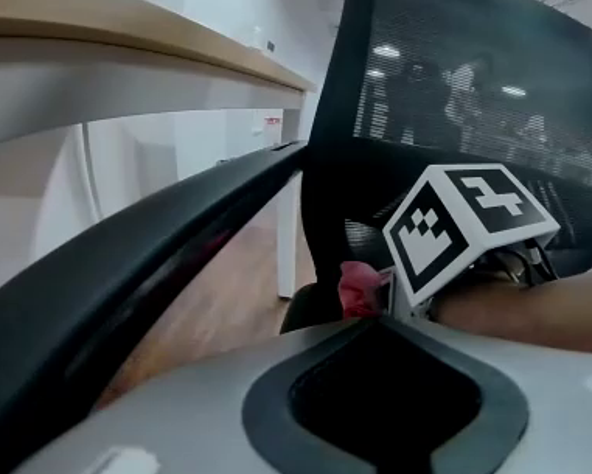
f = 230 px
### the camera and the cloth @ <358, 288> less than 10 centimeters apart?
no

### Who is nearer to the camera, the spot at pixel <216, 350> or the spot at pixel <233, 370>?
spot at pixel <233, 370>

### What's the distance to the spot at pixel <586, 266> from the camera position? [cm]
19.2

